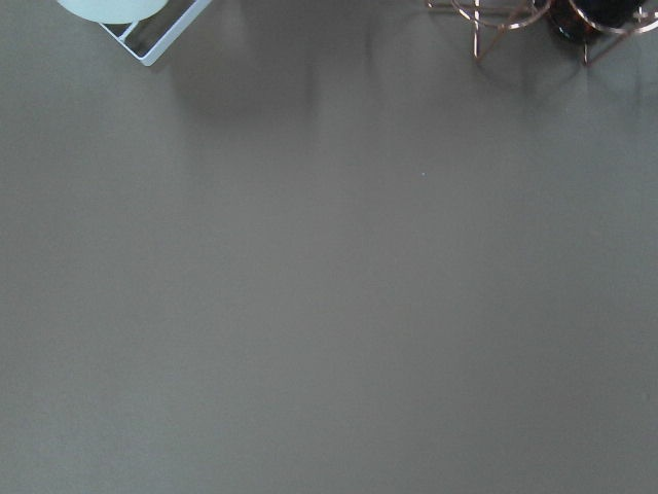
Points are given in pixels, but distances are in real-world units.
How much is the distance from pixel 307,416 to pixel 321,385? 1.1 inches
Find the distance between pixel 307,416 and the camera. 15.2 inches
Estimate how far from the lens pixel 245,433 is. 15.2 inches
